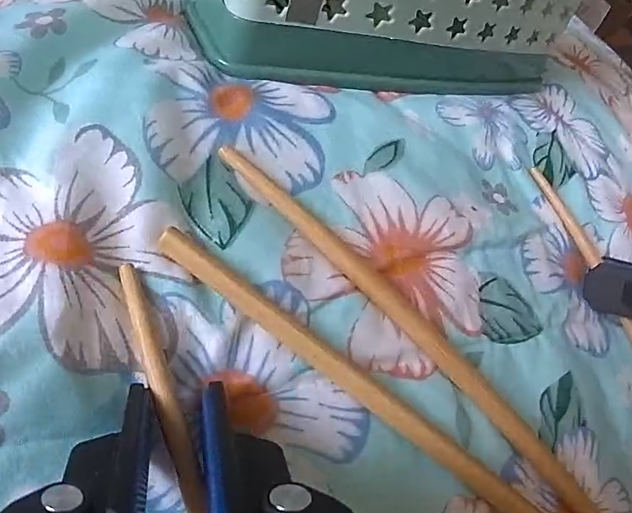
[request] If you measured from the camera, would the spot at (223, 335) or the spot at (542, 211) be closer?
[reply] The spot at (223, 335)
[request] If you measured from the camera, would the spot at (513, 313) or the spot at (143, 135) be closer?
[reply] The spot at (143, 135)
[request] If you measured from the camera, would the spot at (90, 306) or the spot at (357, 307) be closer?
[reply] The spot at (90, 306)
